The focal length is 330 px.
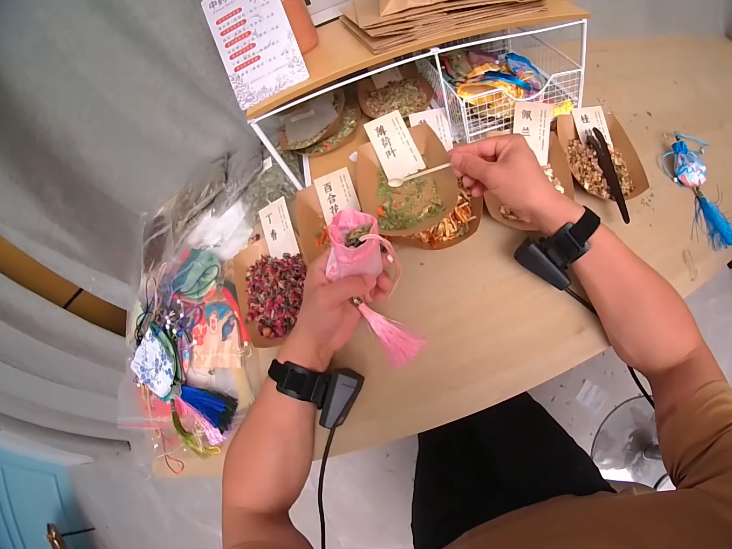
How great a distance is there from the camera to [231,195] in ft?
1.713

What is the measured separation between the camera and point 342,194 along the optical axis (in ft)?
1.558

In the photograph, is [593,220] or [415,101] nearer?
[593,220]

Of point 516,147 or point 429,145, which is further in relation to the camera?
point 429,145

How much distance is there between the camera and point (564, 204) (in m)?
0.275

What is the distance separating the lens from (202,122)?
540mm

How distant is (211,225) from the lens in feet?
1.779

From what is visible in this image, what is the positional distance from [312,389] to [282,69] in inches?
14.90

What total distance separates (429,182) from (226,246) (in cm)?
34.5

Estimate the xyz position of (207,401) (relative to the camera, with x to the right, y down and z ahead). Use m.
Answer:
(-0.220, 0.171, 0.390)

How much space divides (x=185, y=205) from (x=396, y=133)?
398 millimetres

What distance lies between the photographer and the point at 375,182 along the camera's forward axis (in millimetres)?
444

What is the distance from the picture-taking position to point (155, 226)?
56.6cm

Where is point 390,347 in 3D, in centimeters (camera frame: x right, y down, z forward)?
(2.7, 8.5, 37.9)

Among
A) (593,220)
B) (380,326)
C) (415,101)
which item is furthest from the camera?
(415,101)

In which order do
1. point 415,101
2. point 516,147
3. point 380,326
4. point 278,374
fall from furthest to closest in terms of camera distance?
point 415,101 > point 380,326 > point 278,374 > point 516,147

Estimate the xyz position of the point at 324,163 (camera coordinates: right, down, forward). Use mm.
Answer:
(-70, -178, 510)

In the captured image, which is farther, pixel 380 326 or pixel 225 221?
pixel 225 221

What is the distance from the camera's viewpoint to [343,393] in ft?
1.114

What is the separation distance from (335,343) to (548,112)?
1.375 ft

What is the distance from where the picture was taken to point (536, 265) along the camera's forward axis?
0.328 metres

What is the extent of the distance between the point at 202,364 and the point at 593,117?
0.694 metres

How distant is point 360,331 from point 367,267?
0.324ft
